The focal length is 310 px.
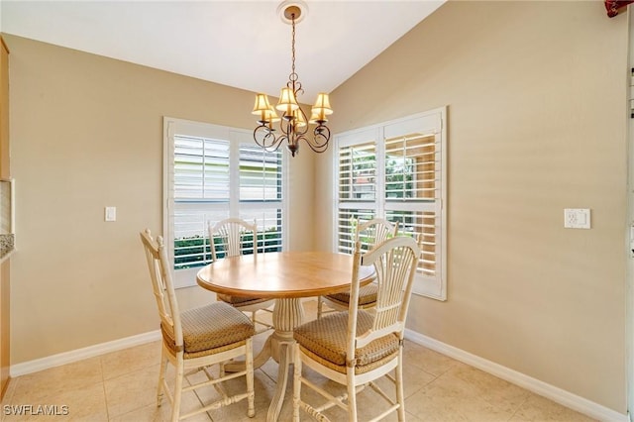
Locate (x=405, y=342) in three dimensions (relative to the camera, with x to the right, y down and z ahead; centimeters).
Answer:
(81, 119, 283)

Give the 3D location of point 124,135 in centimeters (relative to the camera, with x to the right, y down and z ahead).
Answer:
(-165, -65, 267)

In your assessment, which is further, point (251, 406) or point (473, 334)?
point (473, 334)

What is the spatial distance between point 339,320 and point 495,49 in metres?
2.20

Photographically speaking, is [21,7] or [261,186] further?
[261,186]

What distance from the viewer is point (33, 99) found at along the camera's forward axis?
2.31 m

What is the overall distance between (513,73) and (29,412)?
149 inches

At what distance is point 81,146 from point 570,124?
3.50 m

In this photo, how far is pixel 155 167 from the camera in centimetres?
283

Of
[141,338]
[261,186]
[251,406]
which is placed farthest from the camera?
[261,186]

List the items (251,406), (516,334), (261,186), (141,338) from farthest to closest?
(261,186) > (141,338) > (516,334) > (251,406)

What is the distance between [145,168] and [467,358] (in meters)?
3.13

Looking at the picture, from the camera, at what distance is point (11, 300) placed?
2.25 metres

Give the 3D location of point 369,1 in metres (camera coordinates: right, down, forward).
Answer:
(0.41, -1.63, 2.43)

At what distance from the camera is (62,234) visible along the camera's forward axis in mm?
2432

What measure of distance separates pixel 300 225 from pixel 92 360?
232 centimetres

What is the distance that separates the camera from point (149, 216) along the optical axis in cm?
281

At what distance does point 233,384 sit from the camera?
2.15m

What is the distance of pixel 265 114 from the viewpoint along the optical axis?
2.06 meters

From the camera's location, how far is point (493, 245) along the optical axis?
2299 millimetres

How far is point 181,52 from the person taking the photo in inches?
106

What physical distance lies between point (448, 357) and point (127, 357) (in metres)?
2.62
